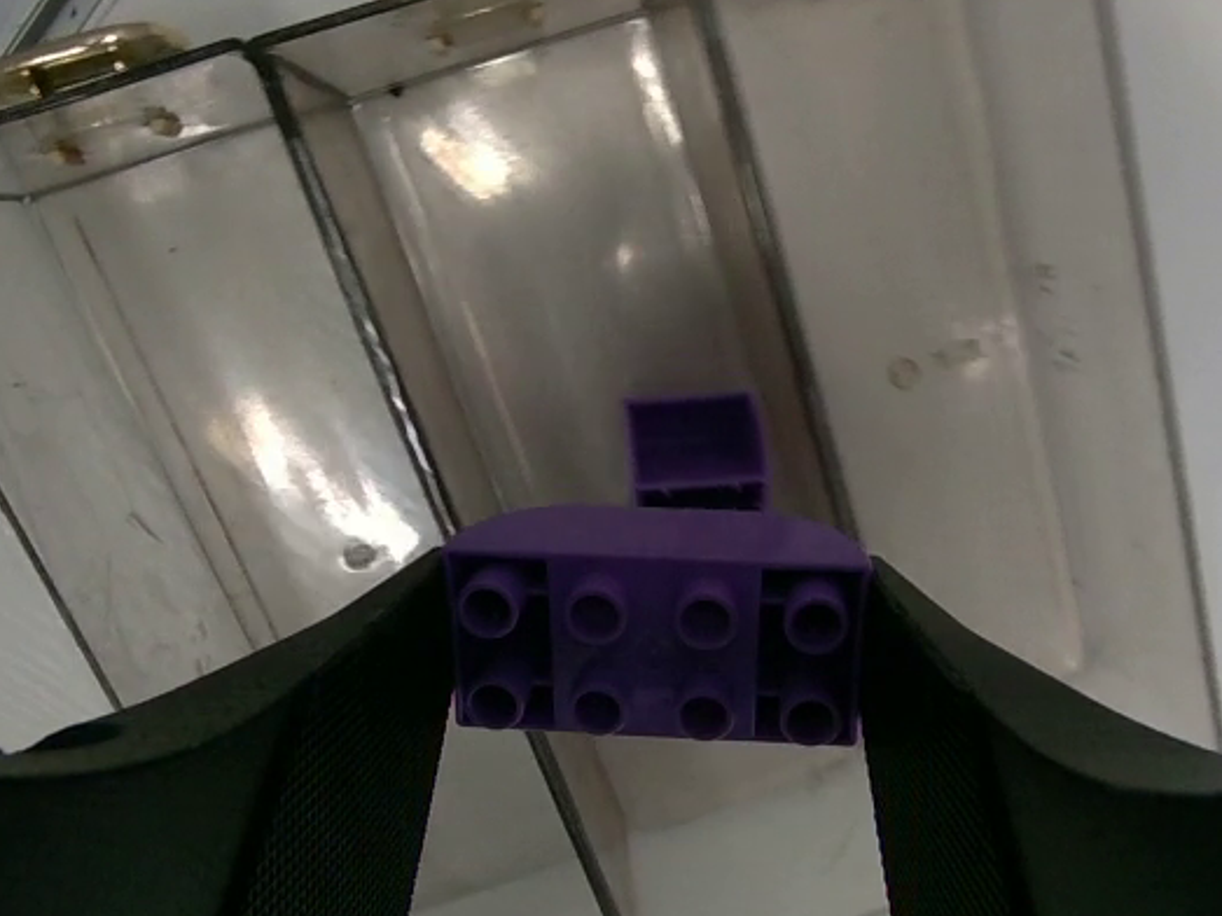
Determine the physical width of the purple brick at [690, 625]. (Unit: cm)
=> Approximately 3.4 centimeters
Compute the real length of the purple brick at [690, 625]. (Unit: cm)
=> Approximately 5.8 centimeters
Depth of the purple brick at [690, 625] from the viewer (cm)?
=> Approximately 13.0 centimeters
